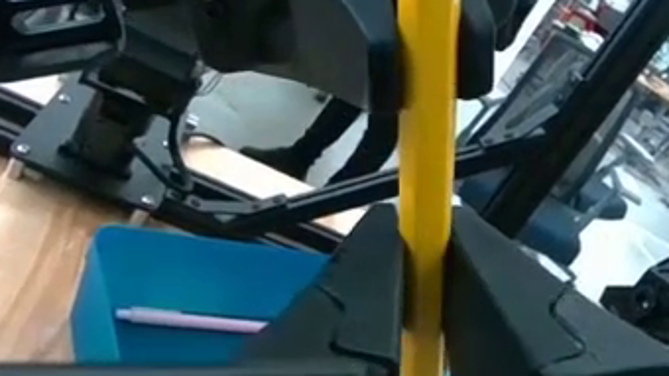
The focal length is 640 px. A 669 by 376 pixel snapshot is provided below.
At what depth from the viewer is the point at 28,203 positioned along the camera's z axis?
0.524 metres

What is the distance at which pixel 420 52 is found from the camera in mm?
91

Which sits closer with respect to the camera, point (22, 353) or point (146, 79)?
point (22, 353)

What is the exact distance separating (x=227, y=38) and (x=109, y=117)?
44.1cm

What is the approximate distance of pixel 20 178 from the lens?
543 mm

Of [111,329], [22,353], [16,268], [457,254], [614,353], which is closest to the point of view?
[614,353]

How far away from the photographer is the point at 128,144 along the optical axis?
0.569 meters

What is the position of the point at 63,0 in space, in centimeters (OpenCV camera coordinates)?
(-6.7, -4.6, 15.7)

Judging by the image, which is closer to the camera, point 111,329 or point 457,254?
point 457,254

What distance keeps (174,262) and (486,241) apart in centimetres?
41.7

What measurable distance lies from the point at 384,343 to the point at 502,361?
19 millimetres

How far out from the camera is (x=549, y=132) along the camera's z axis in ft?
1.843

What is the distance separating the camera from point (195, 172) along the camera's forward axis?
2.087ft

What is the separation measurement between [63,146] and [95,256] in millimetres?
188

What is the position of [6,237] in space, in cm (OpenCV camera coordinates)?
(-24.0, 3.5, 48.5)

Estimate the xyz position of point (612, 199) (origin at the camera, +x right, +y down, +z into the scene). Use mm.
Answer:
(1256, 53, 2816)

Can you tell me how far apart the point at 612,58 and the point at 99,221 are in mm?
455

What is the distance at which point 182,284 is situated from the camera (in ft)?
1.625

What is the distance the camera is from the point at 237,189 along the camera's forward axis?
0.650m

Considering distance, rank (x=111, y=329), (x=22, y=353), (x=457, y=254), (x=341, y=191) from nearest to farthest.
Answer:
(x=457, y=254), (x=111, y=329), (x=22, y=353), (x=341, y=191)

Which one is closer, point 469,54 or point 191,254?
point 469,54

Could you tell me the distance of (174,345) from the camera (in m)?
0.486

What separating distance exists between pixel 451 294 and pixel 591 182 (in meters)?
2.988
